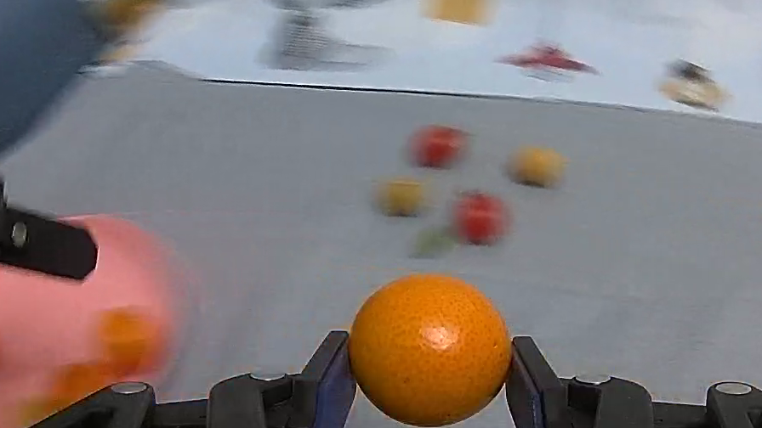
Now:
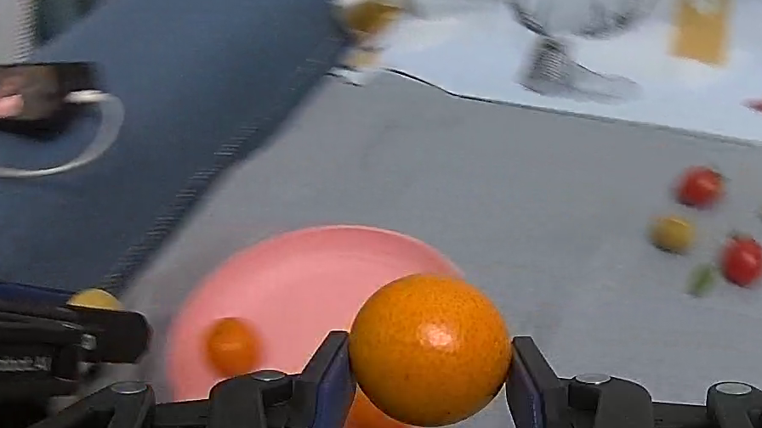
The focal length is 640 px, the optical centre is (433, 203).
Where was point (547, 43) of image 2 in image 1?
[298, 19]
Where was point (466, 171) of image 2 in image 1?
[201, 153]
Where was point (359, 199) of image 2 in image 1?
[94, 191]
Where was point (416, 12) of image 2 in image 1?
[174, 1]
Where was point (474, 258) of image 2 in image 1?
[196, 240]
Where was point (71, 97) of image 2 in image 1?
out of view
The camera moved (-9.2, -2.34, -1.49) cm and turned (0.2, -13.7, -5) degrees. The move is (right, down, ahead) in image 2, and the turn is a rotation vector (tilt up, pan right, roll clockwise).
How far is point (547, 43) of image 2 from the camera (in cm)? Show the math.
Match in image 1: (298, 19)
Lens distortion: too large to triangulate
Depth ≈ 67.9 cm
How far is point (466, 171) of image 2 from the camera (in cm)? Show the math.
Match in image 1: (201, 153)
Lens distortion: too large to triangulate
Depth ≈ 54.9 cm
